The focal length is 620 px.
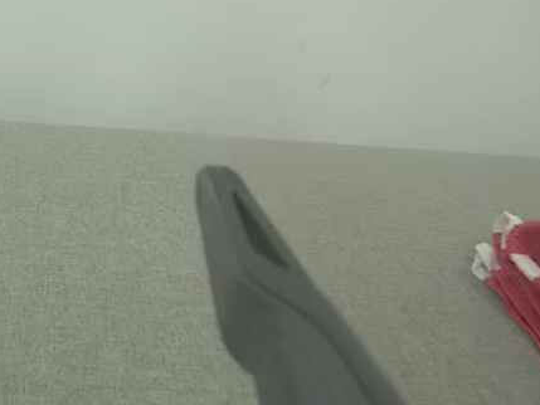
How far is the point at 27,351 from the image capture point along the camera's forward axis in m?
0.236

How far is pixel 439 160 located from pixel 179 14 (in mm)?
264

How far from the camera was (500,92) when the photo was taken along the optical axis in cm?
73.0

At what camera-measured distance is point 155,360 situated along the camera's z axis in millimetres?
252

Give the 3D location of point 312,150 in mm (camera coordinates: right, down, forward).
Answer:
(31, -40, 493)

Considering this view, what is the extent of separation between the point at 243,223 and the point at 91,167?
30.2cm

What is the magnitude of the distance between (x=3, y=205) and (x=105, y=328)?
0.109 m

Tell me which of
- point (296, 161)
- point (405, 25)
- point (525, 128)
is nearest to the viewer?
point (296, 161)

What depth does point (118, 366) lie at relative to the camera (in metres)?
0.244

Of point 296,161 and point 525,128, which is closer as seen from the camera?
point 296,161

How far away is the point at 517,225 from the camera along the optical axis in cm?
34.4

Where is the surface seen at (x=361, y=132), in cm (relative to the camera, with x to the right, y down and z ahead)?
(9.4, -7.6, 70.9)

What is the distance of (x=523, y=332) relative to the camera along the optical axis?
0.335 metres

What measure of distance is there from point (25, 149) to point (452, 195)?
0.287 metres

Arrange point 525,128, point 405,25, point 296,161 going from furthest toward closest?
1. point 525,128
2. point 405,25
3. point 296,161

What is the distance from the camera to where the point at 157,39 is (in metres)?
0.595

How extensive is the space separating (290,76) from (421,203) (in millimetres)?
264

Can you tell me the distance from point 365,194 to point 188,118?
0.886 feet

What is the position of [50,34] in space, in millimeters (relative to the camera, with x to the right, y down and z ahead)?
(-206, -166, 559)

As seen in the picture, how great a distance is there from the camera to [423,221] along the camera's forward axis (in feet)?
1.346

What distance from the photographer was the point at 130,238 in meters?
0.317
